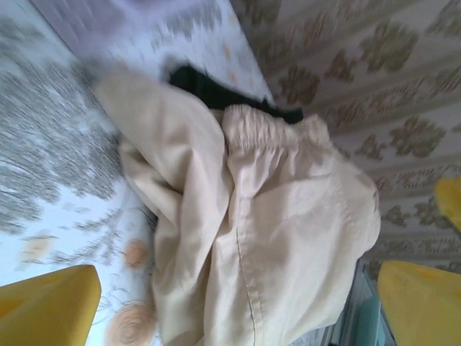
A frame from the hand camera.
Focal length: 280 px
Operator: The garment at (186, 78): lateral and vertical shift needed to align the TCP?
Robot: Left by 1.9 inches, up by 1.4 inches.
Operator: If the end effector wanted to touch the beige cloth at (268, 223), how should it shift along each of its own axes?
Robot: Right by 1.0 inches, down by 2.5 inches, forward by 4.6 inches.
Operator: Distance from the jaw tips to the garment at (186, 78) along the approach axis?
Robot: 8.4 inches.
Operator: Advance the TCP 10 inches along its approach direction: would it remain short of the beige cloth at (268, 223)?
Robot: Nope.
